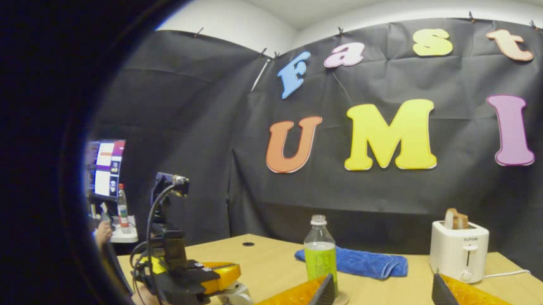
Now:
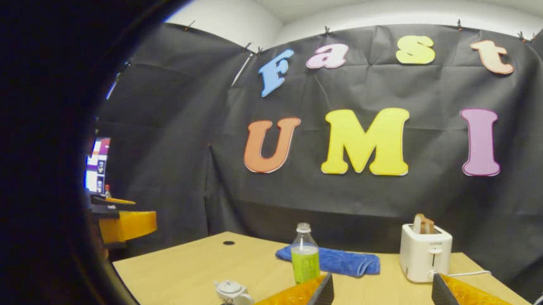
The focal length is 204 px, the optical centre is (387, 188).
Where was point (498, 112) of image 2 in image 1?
[525, 98]
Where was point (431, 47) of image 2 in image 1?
[447, 38]
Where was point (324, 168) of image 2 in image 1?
[348, 165]
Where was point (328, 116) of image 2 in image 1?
[349, 112]
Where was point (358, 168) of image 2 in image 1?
[383, 163]
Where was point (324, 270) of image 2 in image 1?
[344, 271]
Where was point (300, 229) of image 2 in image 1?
[314, 222]
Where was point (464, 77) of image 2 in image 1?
[485, 66]
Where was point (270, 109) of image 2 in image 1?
[291, 110]
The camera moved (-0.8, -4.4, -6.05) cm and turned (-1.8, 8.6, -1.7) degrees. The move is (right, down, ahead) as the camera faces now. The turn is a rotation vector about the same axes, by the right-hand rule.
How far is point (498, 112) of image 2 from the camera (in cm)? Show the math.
Same point in image 1: (525, 98)
Lens distortion: too large to triangulate
Depth ≈ 71.9 cm
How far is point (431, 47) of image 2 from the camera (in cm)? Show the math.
Same point in image 1: (447, 38)
Lens distortion: too large to triangulate
Depth ≈ 84.7 cm
